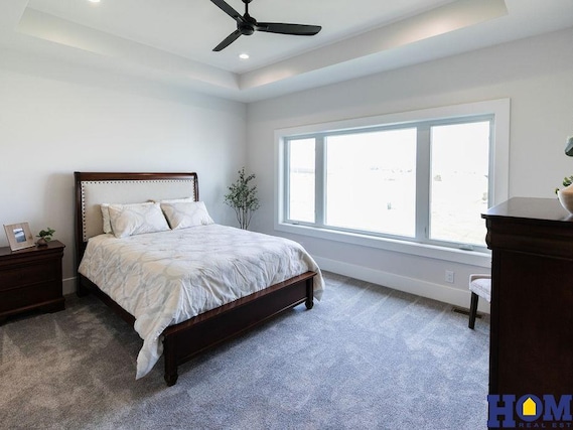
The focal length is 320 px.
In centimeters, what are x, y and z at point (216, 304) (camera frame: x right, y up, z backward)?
(-53, -68, -241)

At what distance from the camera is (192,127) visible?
4770 millimetres

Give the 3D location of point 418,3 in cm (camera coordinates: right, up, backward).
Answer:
(114, 183, -273)

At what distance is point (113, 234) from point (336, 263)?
9.28 ft

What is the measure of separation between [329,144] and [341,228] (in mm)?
1228

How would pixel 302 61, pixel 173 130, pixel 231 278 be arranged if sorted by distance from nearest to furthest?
pixel 231 278 < pixel 302 61 < pixel 173 130

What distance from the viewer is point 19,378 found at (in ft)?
7.16

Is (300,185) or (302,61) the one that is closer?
(302,61)

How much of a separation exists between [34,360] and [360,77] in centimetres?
424

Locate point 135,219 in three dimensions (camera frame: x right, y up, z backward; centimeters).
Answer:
(-172, -5, -364)

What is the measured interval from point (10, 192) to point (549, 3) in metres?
5.05

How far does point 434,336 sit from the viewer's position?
272 centimetres

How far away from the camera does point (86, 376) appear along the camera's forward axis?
7.22 feet

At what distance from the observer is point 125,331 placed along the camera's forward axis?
2.82m

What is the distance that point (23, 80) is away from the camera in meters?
3.33

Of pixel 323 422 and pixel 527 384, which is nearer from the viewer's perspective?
pixel 527 384

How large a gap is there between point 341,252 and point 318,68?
92.8 inches

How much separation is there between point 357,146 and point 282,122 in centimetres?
130

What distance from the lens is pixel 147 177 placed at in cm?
422

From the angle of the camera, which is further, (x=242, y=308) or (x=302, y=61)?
(x=302, y=61)

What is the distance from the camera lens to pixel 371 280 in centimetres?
407

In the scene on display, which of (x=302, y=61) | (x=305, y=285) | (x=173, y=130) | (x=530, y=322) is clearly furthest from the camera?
(x=173, y=130)

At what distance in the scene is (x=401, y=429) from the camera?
1746 millimetres
